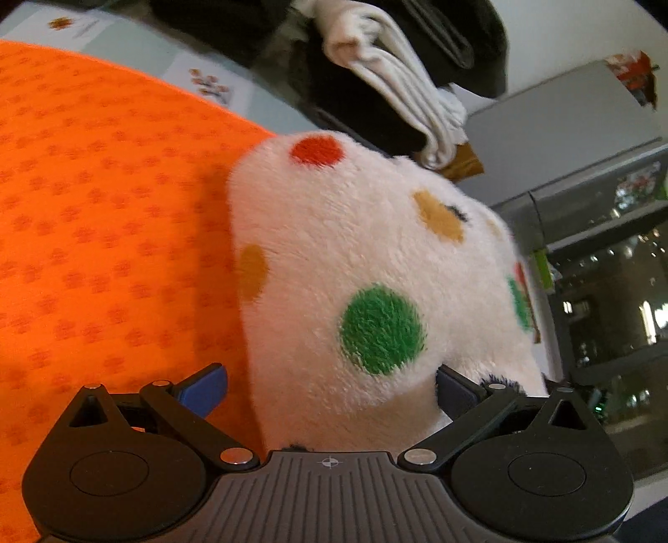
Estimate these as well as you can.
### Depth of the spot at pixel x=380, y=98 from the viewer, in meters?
0.355 meters

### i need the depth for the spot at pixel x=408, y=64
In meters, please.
0.316 meters

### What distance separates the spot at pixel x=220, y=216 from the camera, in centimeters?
22.8 centimeters

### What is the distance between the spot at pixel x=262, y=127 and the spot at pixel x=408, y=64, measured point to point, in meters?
0.208 meters

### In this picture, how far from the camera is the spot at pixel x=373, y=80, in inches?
12.1 inches

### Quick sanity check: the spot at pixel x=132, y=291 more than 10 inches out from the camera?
no

